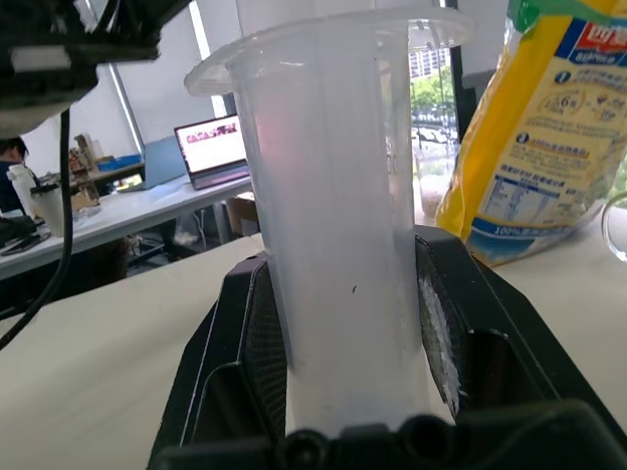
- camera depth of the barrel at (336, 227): 0.077 m
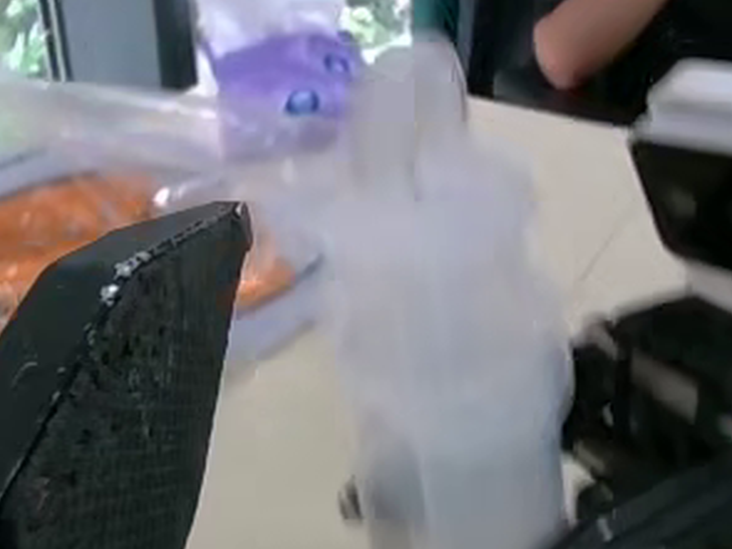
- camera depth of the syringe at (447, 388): 0.177 m
